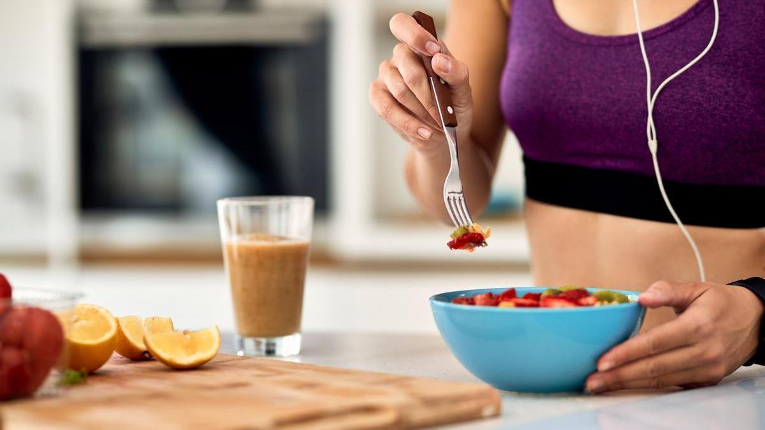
what is distance of the drinking glass to the camera
Use feet. 4.8 feet
Estimate the camera's range to the fork seen at column 450, row 132. Use feet. 4.5 feet
Nearer to camera: the surface at column 241, row 241, or the blurred oven? the surface at column 241, row 241
Is it the case that the surface at column 730, row 50 is closer to the camera than the blue ceramic bowl? Yes or no? no
